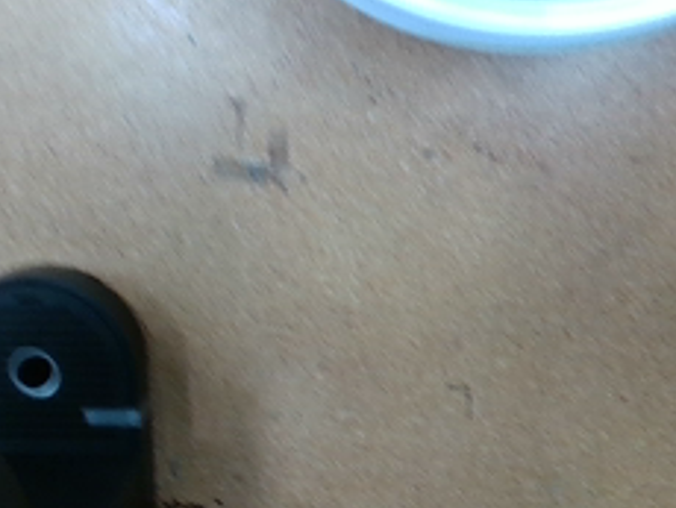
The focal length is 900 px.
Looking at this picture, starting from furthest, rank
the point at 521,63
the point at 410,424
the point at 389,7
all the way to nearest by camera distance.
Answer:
the point at 410,424
the point at 521,63
the point at 389,7

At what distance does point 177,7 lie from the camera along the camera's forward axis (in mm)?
515

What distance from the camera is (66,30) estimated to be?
0.520m

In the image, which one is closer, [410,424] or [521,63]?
[521,63]

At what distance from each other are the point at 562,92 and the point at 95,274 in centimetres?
30.0

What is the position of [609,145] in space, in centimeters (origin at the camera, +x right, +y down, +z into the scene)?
(15.9, -6.4, 52.5)

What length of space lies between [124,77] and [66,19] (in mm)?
45

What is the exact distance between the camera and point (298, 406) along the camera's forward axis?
1.871ft

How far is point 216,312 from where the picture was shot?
1.829 ft

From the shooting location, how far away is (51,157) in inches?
21.18

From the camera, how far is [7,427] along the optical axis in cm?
54.8

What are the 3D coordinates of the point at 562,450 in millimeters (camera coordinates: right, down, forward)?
(142, 125, 569)

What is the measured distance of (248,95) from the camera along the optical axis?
52.5 centimetres

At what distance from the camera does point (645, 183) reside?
1.734ft

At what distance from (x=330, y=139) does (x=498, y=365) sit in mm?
175

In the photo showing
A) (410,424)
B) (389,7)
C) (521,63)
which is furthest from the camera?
(410,424)

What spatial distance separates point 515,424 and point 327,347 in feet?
0.422

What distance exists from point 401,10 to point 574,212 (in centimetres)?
24.4

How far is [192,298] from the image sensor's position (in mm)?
556

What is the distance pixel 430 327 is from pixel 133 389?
18.3cm

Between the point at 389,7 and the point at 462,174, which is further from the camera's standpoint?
the point at 462,174

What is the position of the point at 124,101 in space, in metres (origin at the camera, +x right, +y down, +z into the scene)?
(-0.124, -0.089, 0.528)
